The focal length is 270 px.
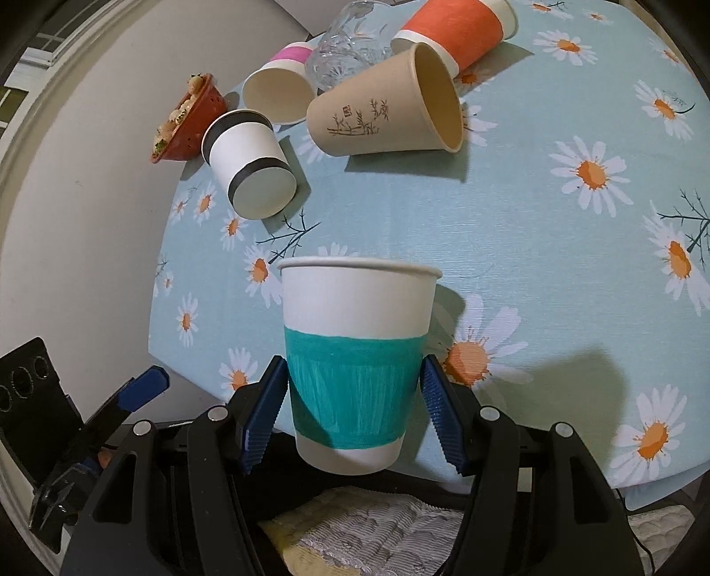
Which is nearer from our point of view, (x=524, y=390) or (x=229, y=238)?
(x=524, y=390)

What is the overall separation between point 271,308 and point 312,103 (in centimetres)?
15.7

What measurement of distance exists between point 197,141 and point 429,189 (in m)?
0.39

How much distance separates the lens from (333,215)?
7.46 inches

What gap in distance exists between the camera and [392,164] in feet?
0.56

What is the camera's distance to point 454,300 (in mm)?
137

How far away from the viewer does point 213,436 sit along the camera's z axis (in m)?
0.06

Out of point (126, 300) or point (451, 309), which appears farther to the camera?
point (126, 300)

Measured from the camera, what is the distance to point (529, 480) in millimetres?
93

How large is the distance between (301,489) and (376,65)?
51.6cm

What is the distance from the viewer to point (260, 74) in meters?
0.17

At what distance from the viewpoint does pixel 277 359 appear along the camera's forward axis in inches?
4.31

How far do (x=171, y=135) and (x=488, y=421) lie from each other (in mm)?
485

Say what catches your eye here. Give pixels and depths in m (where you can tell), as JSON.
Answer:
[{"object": "brown cup", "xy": [386, 110], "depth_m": 0.116}, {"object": "daisy tablecloth", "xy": [554, 265], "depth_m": 0.110}, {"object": "orange cup", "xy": [452, 26]}, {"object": "teal band", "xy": [355, 367]}, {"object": "pink cup", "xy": [281, 84], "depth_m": 0.186}, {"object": "black-banded white cup", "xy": [250, 166], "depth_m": 0.172}]

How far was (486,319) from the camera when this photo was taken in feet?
0.41

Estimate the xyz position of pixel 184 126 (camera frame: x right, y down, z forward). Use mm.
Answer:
(-249, -250, 292)

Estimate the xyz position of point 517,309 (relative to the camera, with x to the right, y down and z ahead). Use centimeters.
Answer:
(8.3, 0.7, 11.8)
